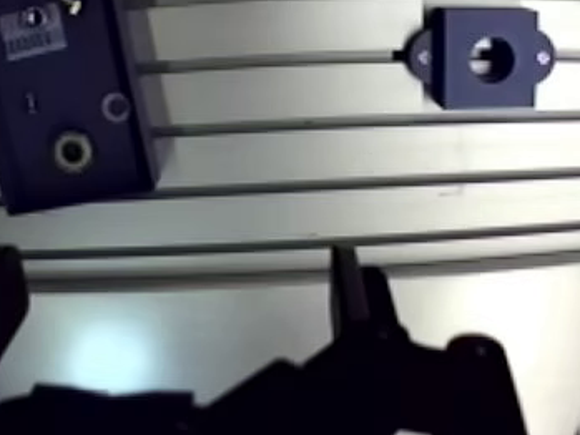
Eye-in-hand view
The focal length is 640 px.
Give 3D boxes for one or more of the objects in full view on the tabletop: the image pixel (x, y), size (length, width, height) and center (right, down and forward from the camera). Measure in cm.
1. purple block with hole: [466, 58]; [11.7, 7.2, 2.6]; [14.6, -12.0, 44.8] cm

